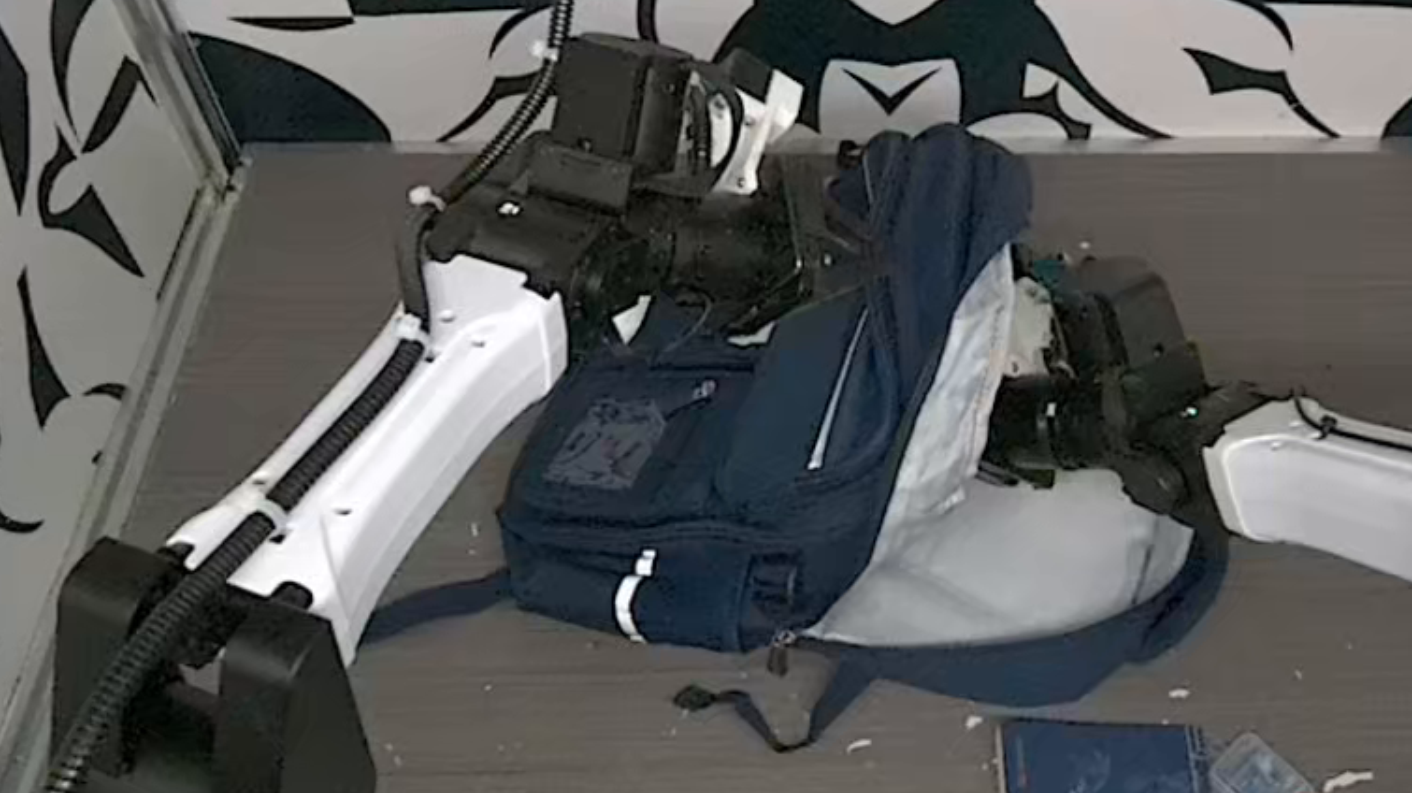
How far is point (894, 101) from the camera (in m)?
1.26
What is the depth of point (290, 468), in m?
0.50
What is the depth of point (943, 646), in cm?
88.1
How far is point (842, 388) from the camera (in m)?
0.80
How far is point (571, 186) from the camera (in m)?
0.67
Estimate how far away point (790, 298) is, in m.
0.76
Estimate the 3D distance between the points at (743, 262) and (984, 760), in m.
0.38
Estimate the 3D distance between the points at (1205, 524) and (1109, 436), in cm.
7.4
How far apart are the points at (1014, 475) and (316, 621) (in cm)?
49.2
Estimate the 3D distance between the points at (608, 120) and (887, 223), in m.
0.21
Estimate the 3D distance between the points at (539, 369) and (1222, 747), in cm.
53.6
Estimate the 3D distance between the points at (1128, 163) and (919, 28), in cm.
24.1
